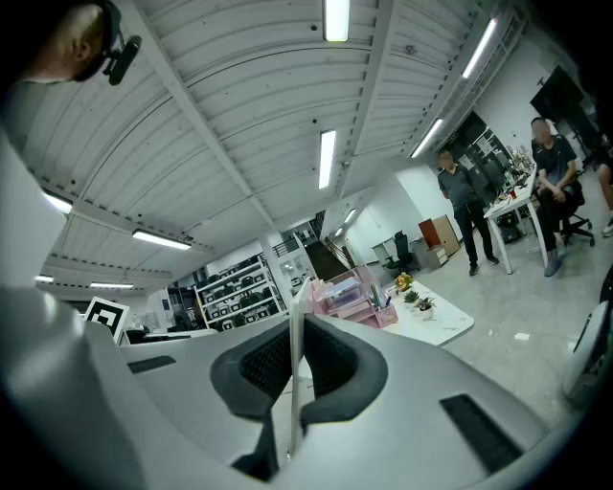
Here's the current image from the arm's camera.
> Can you see whether pixel [181, 282] or pixel [196, 229] is farther from the camera?
pixel [181, 282]
> Compare the depth of pixel [297, 175] and pixel [352, 191]; which is closer to the camera?
pixel [297, 175]
> Camera distance of pixel [226, 251]? Use m. Digits only.
3.78
> From where this photo was taken, how far away is pixel [259, 269]? Use m. Digits only.
3.52
> Could you estimate how far pixel [180, 273] is from the camera? Use m. Digits only.
3.78
> How far is pixel [196, 229] to pixel [180, 273]? Use m. Digits only.
2.43
